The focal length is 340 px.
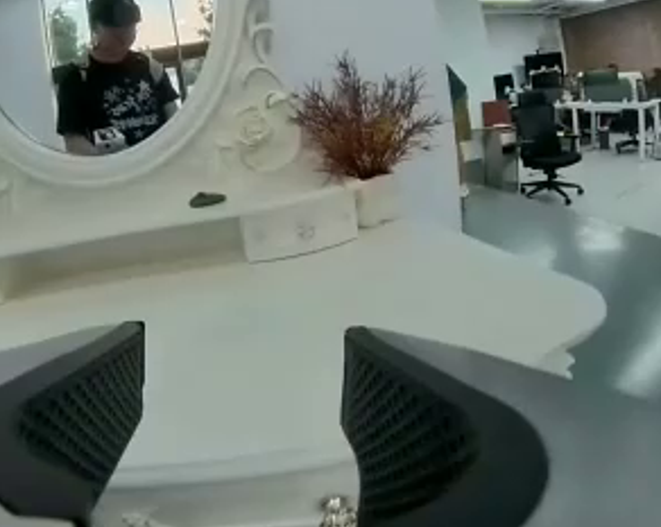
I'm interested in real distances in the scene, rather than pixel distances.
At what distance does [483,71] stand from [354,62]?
3.903m

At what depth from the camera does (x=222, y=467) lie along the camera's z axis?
0.222 meters

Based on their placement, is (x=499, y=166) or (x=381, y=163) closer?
(x=381, y=163)

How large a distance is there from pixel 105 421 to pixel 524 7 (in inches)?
215.72

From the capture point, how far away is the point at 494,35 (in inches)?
142.01

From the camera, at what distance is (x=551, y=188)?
11.038 ft

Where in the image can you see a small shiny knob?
(333, 512)

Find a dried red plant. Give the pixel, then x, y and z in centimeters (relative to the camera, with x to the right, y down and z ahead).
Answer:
(363, 125), at (5.4, -19.7, 47.7)

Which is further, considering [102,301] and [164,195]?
[164,195]

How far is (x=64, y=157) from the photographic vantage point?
412mm

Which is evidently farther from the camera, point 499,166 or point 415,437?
point 499,166

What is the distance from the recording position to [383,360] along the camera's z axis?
0.284 feet

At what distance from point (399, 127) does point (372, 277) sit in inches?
9.09

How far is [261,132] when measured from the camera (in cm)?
50.2

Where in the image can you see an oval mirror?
(91, 23)

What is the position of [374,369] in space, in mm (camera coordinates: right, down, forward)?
(11, 27, 90)

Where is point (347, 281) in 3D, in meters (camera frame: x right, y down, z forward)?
(0.020, 0.022, 0.419)

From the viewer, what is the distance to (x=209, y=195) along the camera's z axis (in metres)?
0.459

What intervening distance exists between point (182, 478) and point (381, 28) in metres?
0.688

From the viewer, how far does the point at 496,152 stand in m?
3.603
